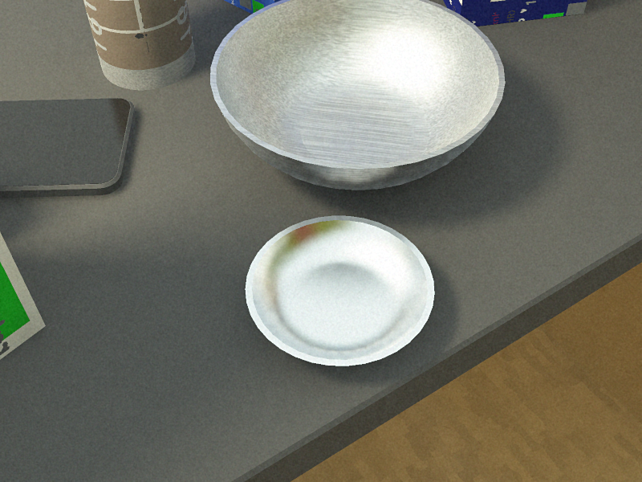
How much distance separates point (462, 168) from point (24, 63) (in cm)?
28.2

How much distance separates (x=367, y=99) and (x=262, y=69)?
2.53 inches

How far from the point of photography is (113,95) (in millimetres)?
466

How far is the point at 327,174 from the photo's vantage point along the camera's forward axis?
36.2 centimetres

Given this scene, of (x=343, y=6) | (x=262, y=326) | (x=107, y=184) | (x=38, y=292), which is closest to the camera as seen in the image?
(x=262, y=326)

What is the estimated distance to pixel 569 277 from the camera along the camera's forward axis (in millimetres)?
372

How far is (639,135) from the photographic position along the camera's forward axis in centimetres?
43.9

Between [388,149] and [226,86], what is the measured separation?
9.4 centimetres

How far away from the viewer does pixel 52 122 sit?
1.434ft

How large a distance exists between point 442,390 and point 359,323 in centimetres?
76.0

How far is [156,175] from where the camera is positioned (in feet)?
1.378

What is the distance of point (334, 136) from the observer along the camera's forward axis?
0.434m

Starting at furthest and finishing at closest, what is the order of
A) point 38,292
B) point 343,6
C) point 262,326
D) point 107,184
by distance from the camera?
point 343,6 → point 107,184 → point 38,292 → point 262,326

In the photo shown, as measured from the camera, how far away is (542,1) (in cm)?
50.4

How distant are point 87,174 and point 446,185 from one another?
191mm

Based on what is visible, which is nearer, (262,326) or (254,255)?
(262,326)

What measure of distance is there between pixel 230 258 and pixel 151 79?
14.5 centimetres

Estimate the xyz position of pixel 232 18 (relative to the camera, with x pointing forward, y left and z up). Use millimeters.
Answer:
(518, 59, 149)

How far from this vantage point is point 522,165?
0.423 meters

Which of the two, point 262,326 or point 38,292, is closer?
point 262,326

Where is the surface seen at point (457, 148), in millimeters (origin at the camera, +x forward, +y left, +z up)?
(366, -65, 44)

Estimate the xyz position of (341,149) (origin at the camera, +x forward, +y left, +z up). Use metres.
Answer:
(0.427, -0.011, 0.051)

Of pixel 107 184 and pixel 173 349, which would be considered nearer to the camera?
pixel 173 349
